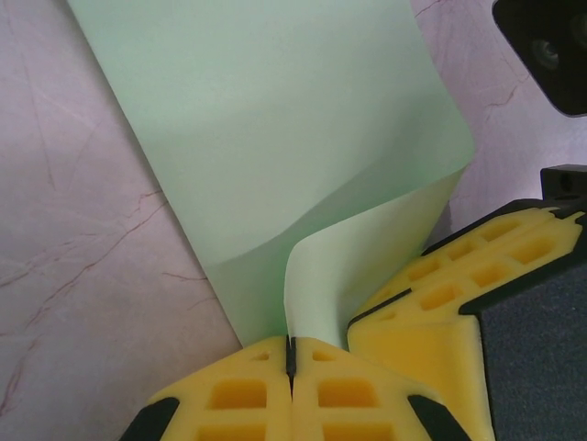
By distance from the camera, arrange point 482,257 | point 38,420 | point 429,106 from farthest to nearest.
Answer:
point 429,106
point 482,257
point 38,420

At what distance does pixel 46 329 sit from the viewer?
66 mm

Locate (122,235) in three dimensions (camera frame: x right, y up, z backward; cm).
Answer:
(-3.4, -0.3, -7.3)

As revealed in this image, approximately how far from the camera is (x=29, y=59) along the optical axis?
0.06 metres

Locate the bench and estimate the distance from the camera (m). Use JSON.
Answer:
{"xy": [83, 258], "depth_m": 0.069}

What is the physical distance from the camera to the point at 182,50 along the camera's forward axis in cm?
7.9

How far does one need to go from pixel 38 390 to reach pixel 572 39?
0.14m

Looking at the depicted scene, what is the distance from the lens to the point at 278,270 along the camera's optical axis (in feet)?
0.31

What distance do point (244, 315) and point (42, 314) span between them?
42mm

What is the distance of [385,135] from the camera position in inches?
4.53

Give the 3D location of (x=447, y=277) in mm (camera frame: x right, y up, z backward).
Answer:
(41, -14, -92)

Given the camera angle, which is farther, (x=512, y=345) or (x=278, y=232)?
(x=278, y=232)

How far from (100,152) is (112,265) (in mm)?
23

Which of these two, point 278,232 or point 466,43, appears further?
point 466,43

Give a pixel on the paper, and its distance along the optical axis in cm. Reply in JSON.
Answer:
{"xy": [275, 137], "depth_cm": 9.3}

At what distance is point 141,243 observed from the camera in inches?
2.97

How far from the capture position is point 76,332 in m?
0.07

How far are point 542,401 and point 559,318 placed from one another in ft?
0.06

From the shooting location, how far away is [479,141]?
0.477 feet
